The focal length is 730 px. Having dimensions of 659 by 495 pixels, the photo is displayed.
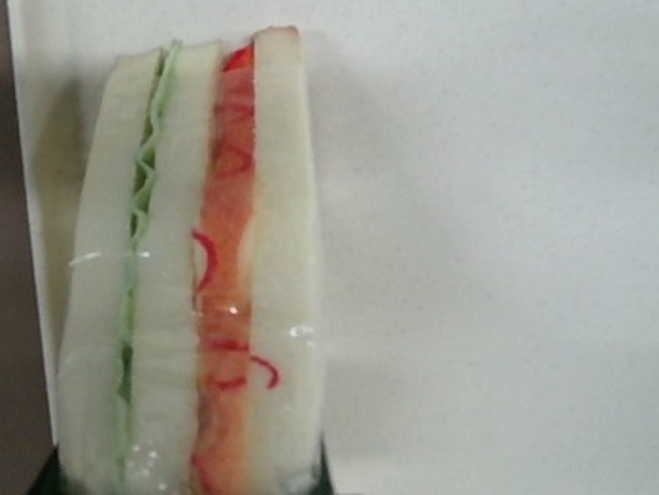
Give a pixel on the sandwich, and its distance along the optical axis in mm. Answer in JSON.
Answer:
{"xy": [191, 335], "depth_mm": 131}

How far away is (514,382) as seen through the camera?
218mm

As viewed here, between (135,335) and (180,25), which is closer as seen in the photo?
(135,335)

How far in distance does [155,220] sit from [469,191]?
9.2 cm

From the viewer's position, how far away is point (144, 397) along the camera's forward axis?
0.126 metres

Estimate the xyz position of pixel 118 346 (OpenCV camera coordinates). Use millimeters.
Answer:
(-38, 18, 131)

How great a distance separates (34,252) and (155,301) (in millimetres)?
79

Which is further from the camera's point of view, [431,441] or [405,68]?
[431,441]

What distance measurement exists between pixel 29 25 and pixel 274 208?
90mm

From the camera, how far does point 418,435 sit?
22.1cm

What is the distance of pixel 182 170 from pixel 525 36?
98 millimetres

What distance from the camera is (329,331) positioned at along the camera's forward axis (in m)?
0.209

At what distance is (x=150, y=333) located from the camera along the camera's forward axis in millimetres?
131

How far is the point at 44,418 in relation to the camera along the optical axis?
8.39 inches

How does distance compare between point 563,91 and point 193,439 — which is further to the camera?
point 563,91

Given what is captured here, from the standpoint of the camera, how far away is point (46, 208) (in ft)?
0.633

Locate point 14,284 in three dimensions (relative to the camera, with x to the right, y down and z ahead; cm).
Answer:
(-8.8, 1.0, 20.0)

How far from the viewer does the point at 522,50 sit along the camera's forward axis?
0.621ft
